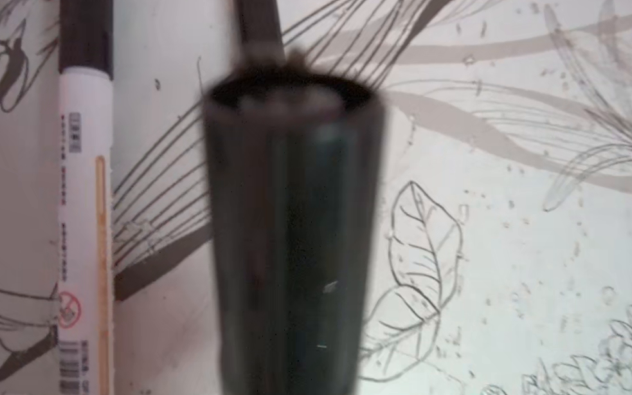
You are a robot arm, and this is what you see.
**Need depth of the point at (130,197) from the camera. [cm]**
12.3 cm.

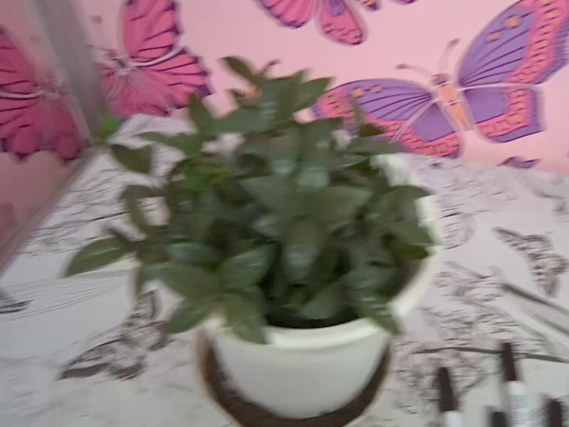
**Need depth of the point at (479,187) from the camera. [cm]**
45.8 cm.

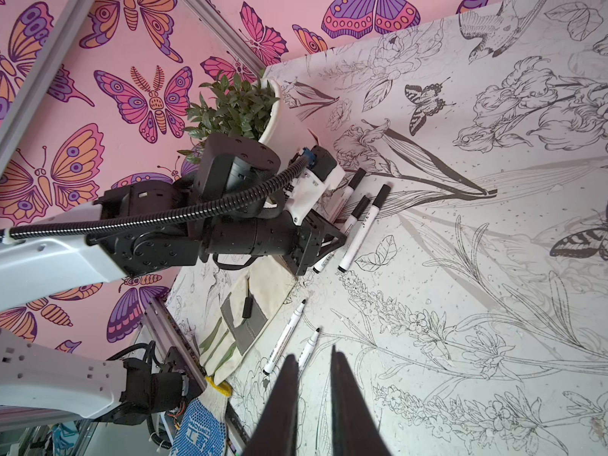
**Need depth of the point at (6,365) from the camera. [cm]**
30.2 cm.

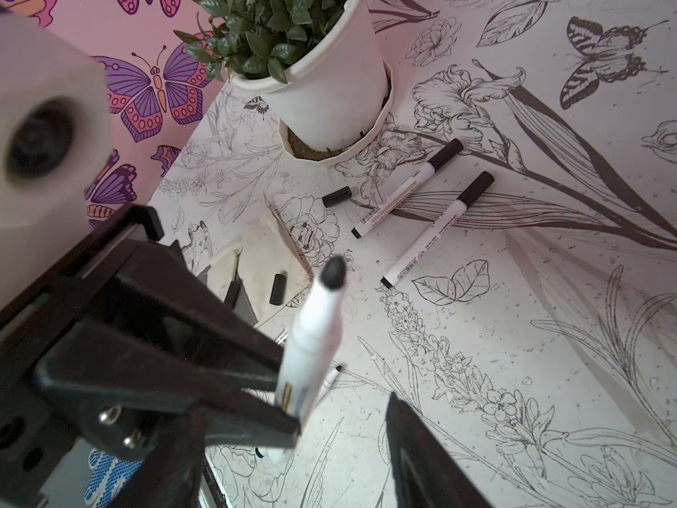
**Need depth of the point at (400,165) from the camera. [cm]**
36.5 cm.

